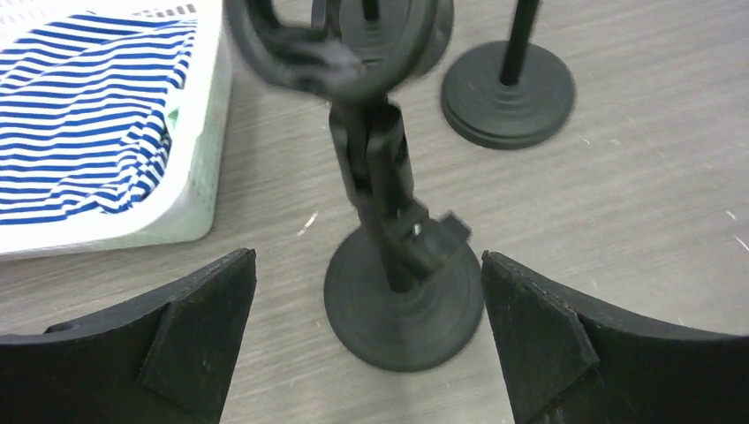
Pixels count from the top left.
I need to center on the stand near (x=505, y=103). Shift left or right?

right

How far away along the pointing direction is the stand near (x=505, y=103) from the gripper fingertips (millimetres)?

186 millimetres

